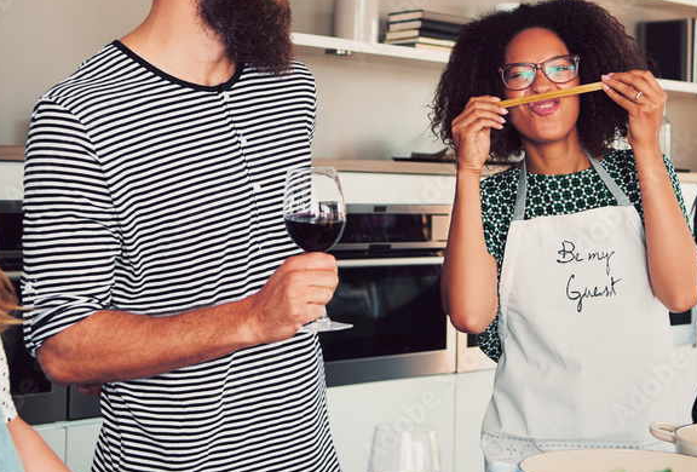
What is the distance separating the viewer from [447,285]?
6.33 ft

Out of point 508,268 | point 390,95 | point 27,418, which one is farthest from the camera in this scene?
point 390,95

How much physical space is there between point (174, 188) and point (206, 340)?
0.26 metres

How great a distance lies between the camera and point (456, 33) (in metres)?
3.75

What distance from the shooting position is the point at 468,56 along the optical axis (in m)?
2.23

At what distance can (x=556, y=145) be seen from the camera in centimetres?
205

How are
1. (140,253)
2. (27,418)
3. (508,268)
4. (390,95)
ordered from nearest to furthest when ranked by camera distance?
1. (140,253)
2. (508,268)
3. (27,418)
4. (390,95)

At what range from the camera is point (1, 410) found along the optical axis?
1.20 metres

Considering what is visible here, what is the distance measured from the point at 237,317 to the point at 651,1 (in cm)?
404

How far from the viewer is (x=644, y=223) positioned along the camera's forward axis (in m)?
1.92

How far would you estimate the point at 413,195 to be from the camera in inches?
131

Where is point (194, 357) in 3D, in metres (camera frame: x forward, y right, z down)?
(1.36, -0.21, 0.16)

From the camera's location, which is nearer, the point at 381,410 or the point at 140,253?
the point at 140,253

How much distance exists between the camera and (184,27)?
156 cm

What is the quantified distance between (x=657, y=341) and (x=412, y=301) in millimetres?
1501

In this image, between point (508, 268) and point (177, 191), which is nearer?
point (177, 191)

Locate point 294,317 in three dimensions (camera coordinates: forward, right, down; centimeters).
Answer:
(125, -7, 10)

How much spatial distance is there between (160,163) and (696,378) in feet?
8.71

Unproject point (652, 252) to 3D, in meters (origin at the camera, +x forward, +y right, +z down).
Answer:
(1.88, 0.56, 0.03)

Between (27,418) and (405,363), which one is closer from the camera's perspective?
(27,418)

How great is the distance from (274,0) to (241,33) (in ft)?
0.26

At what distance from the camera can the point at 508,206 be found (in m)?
2.04

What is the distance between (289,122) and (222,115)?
13cm
